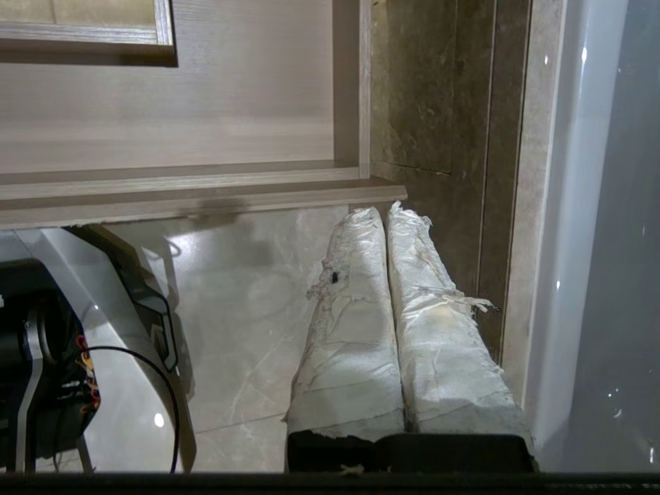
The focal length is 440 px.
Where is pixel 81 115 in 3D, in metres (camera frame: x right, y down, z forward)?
(-0.303, -0.161, 0.545)

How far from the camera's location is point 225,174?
1.911ft

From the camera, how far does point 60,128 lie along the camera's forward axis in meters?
0.543

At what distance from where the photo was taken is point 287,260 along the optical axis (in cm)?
91.0

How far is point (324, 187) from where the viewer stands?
58.7 centimetres

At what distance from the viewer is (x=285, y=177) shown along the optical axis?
1.995ft

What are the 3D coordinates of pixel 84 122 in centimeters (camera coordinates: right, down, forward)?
(-30.1, -15.4, 54.8)

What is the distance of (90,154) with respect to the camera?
55.7cm

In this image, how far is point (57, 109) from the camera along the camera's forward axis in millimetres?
538

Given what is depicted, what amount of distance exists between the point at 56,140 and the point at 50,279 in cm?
21.1

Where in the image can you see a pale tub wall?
(585, 241)

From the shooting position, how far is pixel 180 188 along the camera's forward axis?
55.9 centimetres
